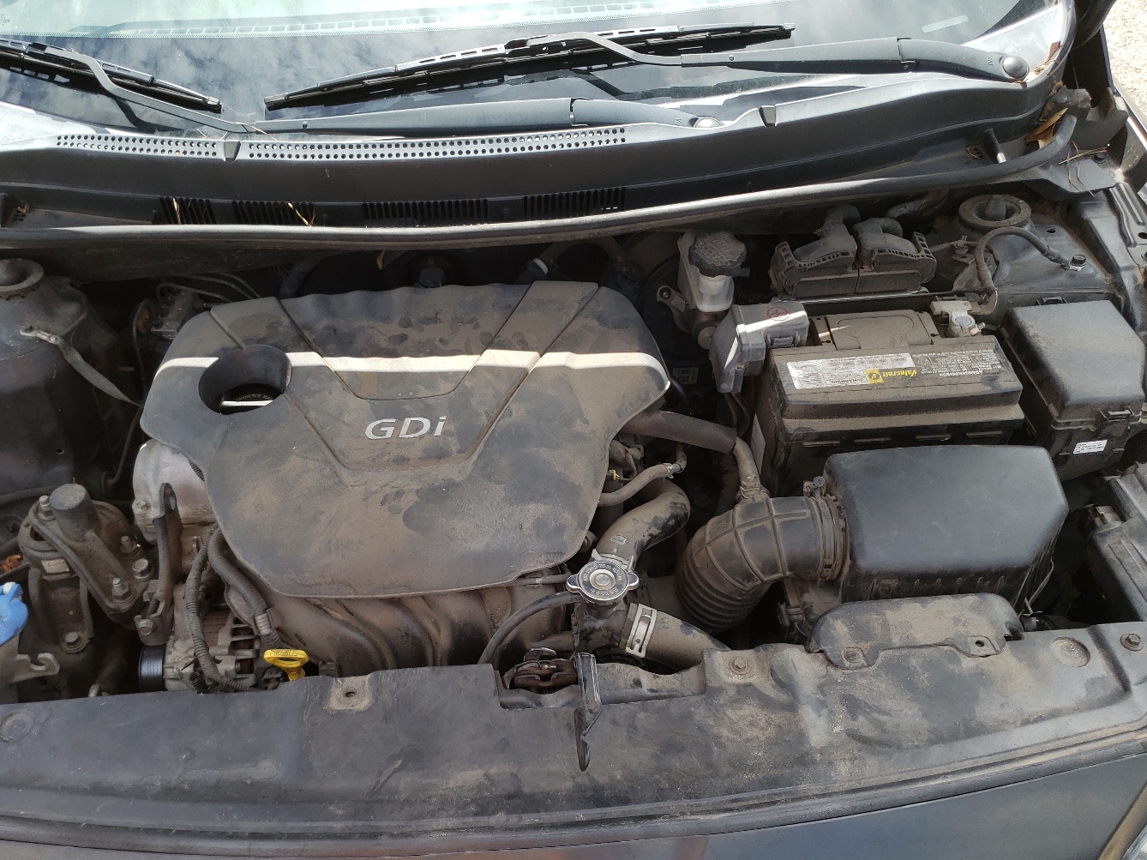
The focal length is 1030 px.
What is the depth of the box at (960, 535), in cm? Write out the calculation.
Endpoints: (826, 488), (1063, 490)
Actual size ≈ 23.0 cm
Apparent size = √((1063 − 826)² + (490 − 488)²) = 237 px
Distance = focal length × actual size / apparent size = 1030 × 23.0 / 237 = 100.0 cm
